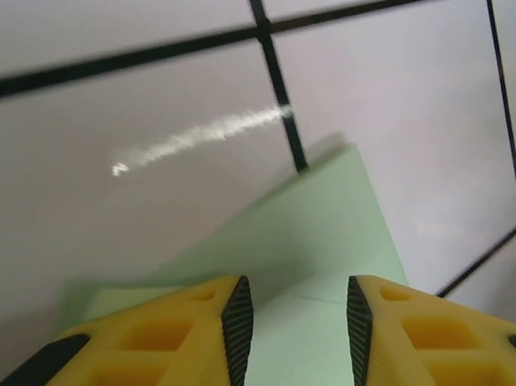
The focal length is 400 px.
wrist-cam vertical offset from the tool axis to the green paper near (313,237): Up by 3 millimeters
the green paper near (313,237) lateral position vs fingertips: Right by 5 millimeters
